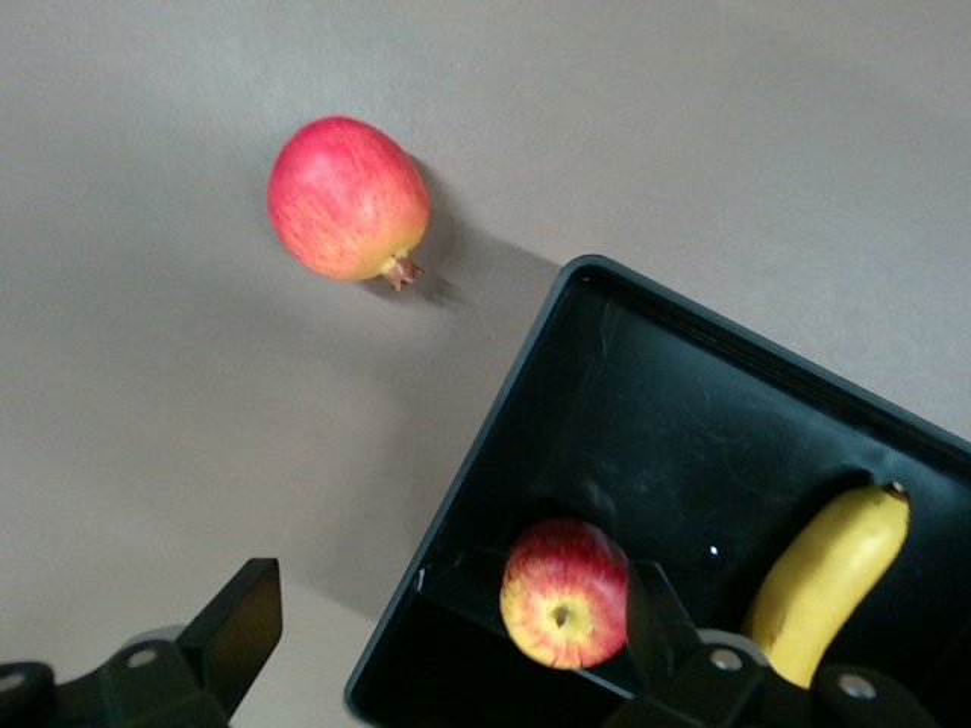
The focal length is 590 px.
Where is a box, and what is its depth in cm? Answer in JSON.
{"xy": [729, 442], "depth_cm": 33.6}
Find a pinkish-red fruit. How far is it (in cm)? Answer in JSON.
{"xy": [348, 197], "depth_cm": 26.2}
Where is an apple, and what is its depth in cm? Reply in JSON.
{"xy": [566, 592], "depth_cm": 29.1}
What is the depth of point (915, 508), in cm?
33.3
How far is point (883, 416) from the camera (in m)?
0.258
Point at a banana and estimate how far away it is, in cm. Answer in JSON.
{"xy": [829, 574], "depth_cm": 30.3}
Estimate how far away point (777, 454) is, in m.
0.334
